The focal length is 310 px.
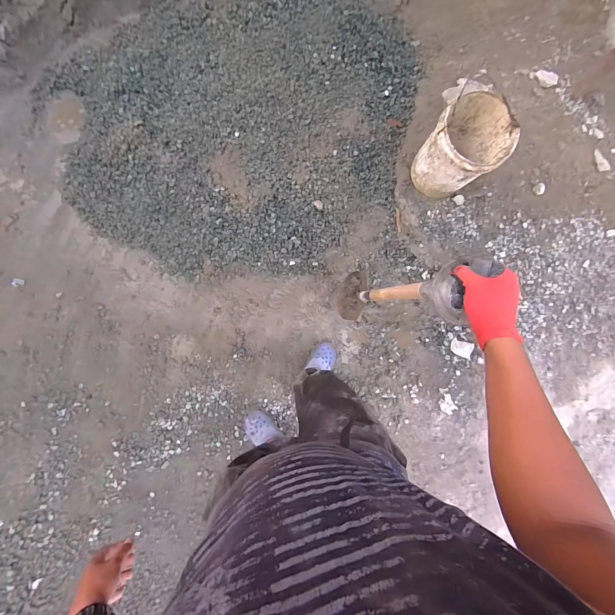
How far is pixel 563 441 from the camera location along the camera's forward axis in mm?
371

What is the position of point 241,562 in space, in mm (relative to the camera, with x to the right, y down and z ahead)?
(-54, 211, 253)

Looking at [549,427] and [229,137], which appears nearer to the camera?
[549,427]

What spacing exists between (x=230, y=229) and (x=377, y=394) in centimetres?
102.9

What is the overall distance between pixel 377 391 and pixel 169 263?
3.799 feet

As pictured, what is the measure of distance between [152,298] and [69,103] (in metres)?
1.041

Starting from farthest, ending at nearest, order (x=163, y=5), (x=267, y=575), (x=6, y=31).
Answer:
1. (x=163, y=5)
2. (x=6, y=31)
3. (x=267, y=575)

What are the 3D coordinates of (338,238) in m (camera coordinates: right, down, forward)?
(0.151, -0.337, 1.505)

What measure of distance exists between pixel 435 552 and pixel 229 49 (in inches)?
76.47

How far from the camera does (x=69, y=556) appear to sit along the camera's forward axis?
1174mm

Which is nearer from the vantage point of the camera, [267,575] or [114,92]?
[267,575]

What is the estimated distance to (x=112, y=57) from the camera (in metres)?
1.453

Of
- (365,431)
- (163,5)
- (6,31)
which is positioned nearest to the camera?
(365,431)

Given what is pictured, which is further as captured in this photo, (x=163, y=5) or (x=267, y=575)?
(x=163, y=5)

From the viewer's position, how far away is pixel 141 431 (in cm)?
129.4

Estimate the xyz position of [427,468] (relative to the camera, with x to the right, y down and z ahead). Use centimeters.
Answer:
(55.1, 73.9, 140.8)

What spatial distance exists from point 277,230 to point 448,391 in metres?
1.119

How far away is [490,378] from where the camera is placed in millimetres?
433

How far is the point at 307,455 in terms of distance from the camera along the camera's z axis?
400mm

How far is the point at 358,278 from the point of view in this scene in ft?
4.537

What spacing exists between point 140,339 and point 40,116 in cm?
118.8

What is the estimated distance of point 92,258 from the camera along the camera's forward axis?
1.416m

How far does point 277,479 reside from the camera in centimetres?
35.6
